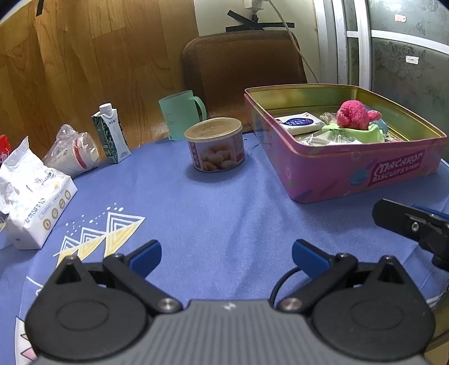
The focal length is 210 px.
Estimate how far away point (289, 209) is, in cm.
21.4
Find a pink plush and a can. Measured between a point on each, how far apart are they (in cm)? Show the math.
Pink plush: at (354, 114), depth ≈ 24.9 cm
Can: at (214, 147), depth ≈ 27.0 cm
Difference in the image plane ≈ 20.8 cm
Depth difference = 27.0 − 24.9 = 2.1 cm
Total distance = √(difference in the image plane² + depth difference²) = √(20.8² + 2.1²) = 20.9 cm
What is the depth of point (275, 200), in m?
0.23
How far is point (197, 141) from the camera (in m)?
0.27
